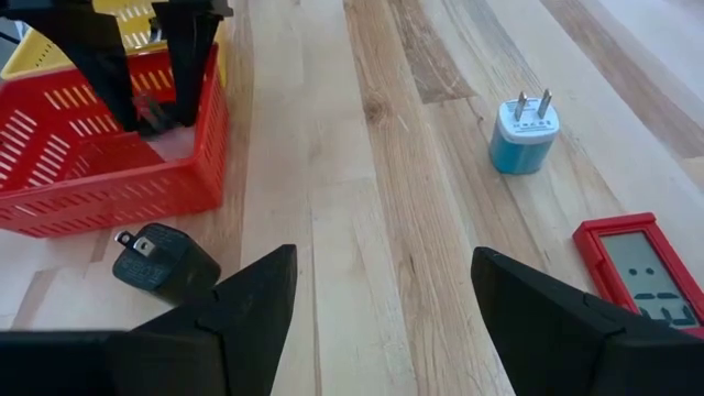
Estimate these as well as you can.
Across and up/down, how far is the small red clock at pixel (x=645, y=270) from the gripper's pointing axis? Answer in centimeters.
12.6 centimeters to the right and 3.3 centimeters down.

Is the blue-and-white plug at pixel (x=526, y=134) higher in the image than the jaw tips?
Yes.

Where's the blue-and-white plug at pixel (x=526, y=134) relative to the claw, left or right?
Right.

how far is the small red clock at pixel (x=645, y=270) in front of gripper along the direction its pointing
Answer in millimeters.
49 millimeters.

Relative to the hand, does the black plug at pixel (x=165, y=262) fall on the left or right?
Left.

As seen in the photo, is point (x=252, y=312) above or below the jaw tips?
Below.

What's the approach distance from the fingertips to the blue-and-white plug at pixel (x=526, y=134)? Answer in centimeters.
9.7 centimeters.

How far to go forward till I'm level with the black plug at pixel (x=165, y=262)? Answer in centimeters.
5.3 centimeters.

